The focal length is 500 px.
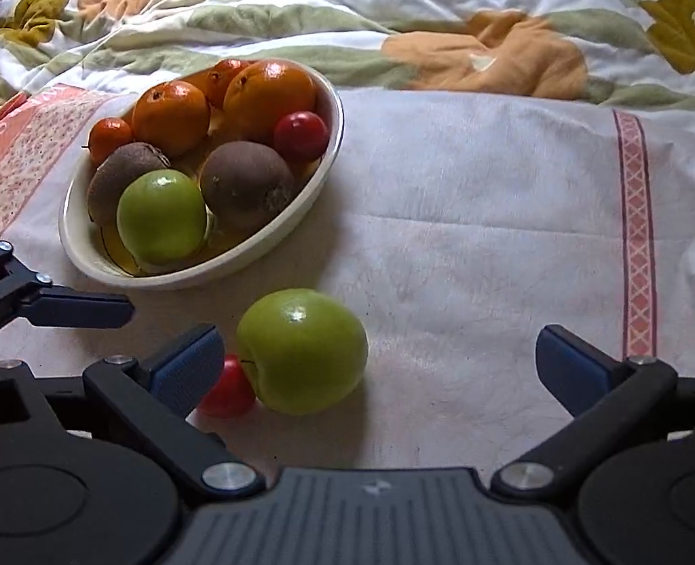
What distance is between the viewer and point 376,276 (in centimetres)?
26.2

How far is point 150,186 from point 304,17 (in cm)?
63.7

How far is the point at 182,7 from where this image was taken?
931 mm

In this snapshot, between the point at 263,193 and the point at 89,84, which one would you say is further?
the point at 89,84

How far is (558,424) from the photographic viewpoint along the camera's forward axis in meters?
0.199

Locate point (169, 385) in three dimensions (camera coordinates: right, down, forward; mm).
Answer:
(-40, 24, 108)

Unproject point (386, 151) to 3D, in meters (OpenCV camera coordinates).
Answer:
(0.024, -0.082, 0.311)

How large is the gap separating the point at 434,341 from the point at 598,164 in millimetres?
143

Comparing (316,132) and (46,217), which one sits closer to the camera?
(316,132)

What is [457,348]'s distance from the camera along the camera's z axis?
23.1 cm

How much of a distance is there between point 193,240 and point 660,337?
0.243 m

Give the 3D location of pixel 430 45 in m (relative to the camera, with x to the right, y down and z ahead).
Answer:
(0.114, -0.325, 0.638)

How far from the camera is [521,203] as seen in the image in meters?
0.266

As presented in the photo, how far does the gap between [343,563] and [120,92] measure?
972 mm

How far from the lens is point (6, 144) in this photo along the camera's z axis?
1.472ft

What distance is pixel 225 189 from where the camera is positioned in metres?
0.266

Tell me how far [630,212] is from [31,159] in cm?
50.0

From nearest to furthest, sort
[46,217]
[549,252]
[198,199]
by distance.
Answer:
1. [549,252]
2. [198,199]
3. [46,217]

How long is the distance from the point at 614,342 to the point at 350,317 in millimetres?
122

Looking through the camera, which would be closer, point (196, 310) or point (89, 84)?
point (196, 310)

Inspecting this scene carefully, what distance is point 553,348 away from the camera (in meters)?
0.127

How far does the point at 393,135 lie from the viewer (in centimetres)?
31.8

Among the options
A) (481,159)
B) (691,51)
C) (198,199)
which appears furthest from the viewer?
(691,51)
